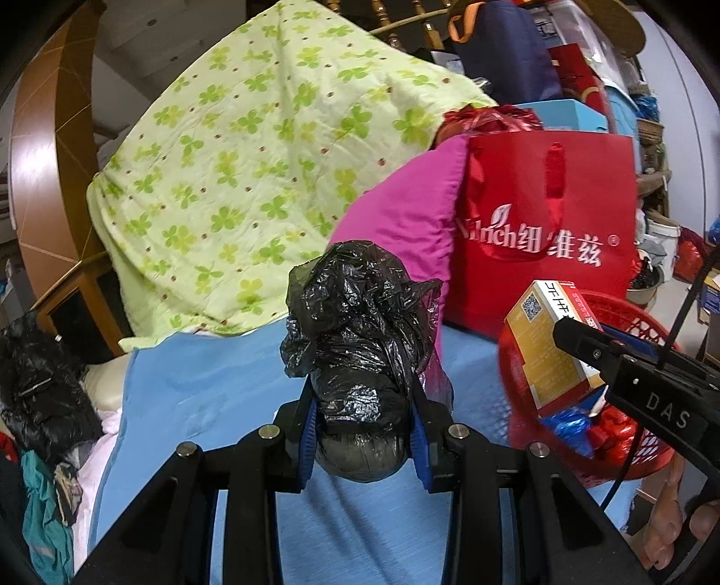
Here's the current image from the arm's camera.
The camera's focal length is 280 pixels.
Give me the depth of the spot at pixel column 344, row 259. (in cm) Digits only. 12
How far away does the spot at pixel column 243, row 180 sit from the point where this was shot? (in cm) Digits only. 87
Can you measure the spot at pixel column 465, row 200 to the spot at pixel column 243, row 180? (in cm) Digits only. 83
Am I right that the spot at pixel column 365, row 440 is closer to the camera than the spot at pixel column 473, row 102, or not? Reply YES or NO. YES
Seen from the camera, which is farther off, the spot at pixel column 160, row 183 or the spot at pixel column 465, row 200? spot at pixel column 160, row 183
So is the spot at pixel column 456, row 267 further from the camera than 20 cm, would you say? Reply YES or NO. YES
